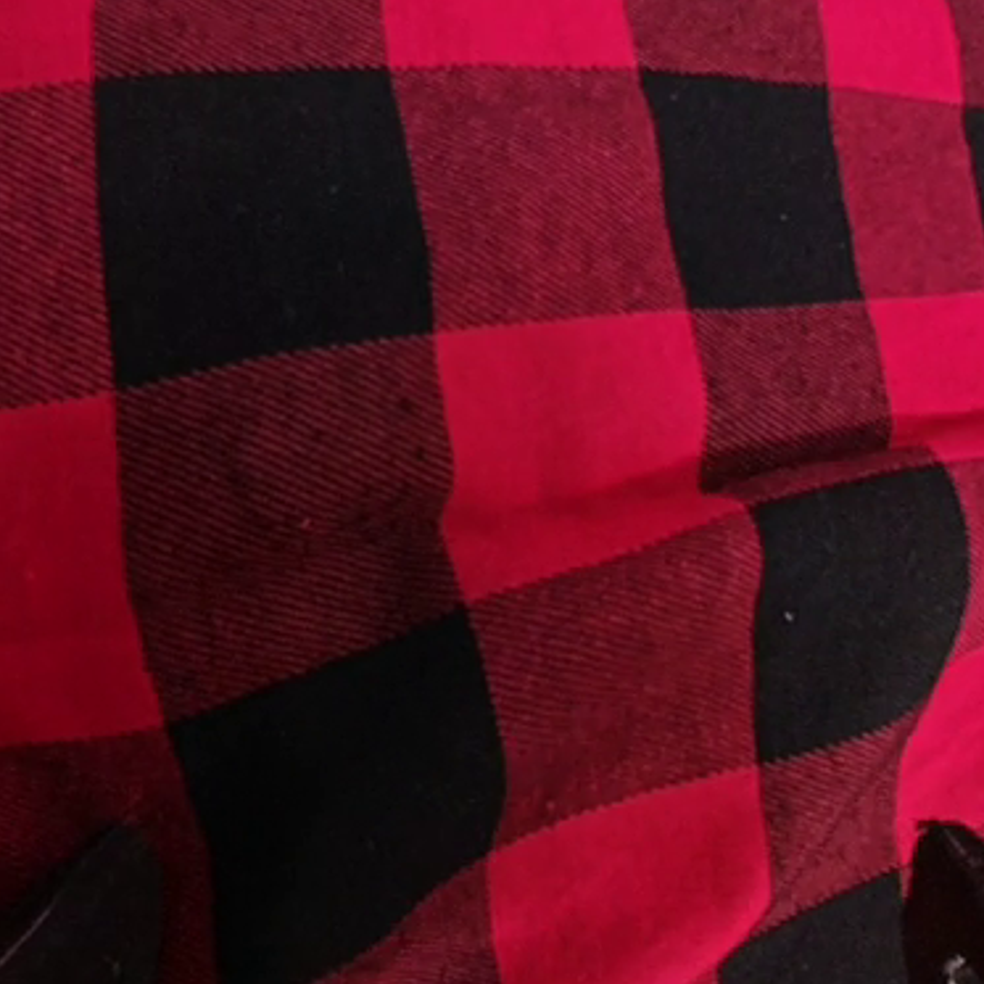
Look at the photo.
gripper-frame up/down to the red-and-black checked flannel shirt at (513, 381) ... Up: 4.3 cm
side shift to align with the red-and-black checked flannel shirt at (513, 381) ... Left: 0.3 cm
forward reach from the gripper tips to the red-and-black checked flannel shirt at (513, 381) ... 4.5 cm
